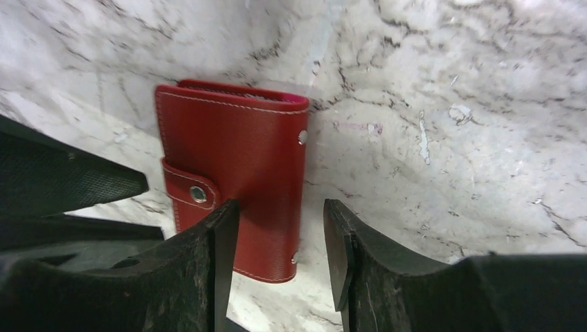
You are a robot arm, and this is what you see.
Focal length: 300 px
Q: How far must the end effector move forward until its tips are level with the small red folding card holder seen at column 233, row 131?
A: ~0.015 m.
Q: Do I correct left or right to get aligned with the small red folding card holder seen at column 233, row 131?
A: Left.
